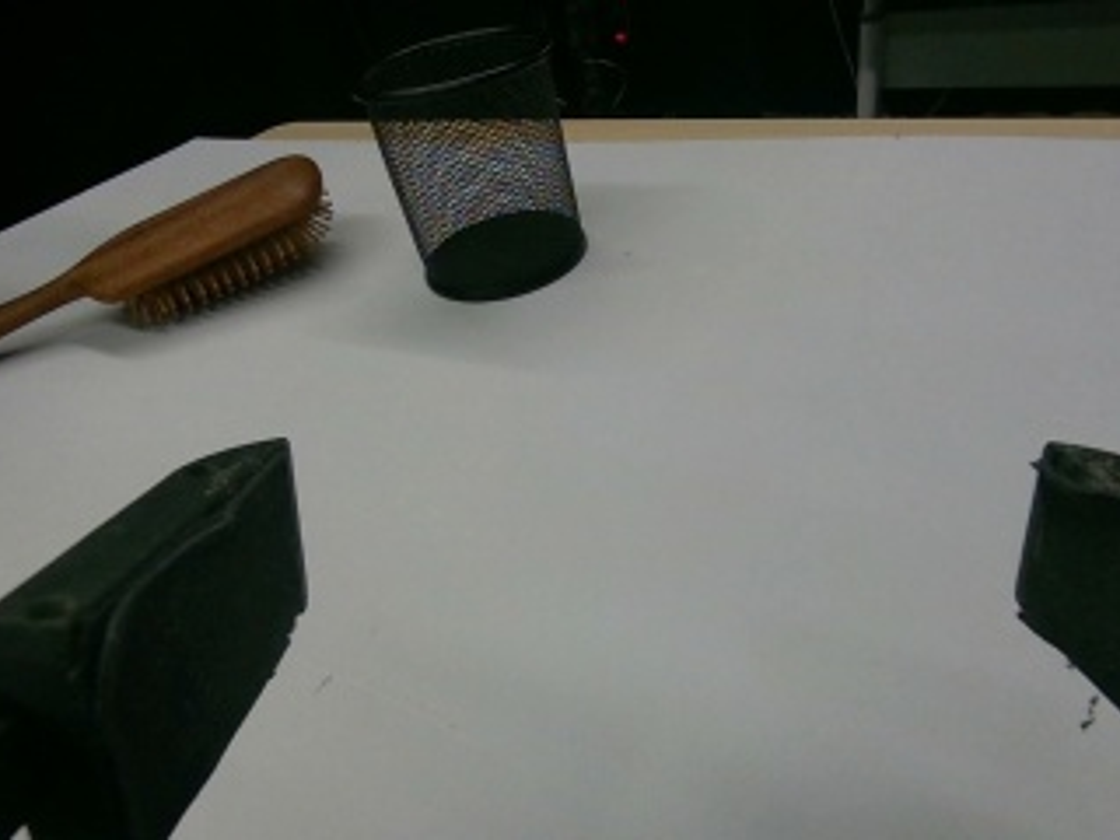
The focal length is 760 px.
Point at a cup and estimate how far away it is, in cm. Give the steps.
Position in the image: (477, 166)
Edge pixels: (392, 183), (564, 148)
Size in pixels = sqrt((564 - 392)^2 + (183 - 148)^2) = 176 px
Real size ≈ 7.7 cm
Distance from the camera = focal length * real size / size in pixels = 760 * 7.7 / 176 = 33.2 cm
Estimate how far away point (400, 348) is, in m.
0.337
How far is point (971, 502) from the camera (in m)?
0.216
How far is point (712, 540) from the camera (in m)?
0.222
